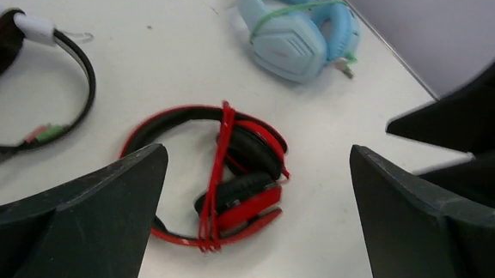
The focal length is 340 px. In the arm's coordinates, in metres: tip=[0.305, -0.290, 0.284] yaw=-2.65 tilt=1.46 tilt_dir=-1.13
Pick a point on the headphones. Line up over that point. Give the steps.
Headphones: pixel (245, 202)
Going straight down, the gripper lands at: (167, 252)
Error right in the image ≈ 0.059 m
Error up in the image ≈ 0.040 m
Image right, in the arm's axes = (cos(yaw), sin(yaw)) = (cos(-2.65), sin(-2.65)) = (-0.882, -0.472)
Image up, in the arm's axes = (-sin(yaw), cos(yaw)) = (0.472, -0.882)
Move = error right × image right + error up × image up = 0.059 × (-0.882, -0.472) + 0.040 × (0.472, -0.882) = (-0.033, -0.063) m
Goal = tip + move = (0.305, -0.290) + (-0.033, -0.063) = (0.272, -0.353) m
Length of the move = √((-0.033)² + (-0.063)²) = 0.071 m
Lined up already (within 0.02 m)? 0.071 ≥ 0.02, so no
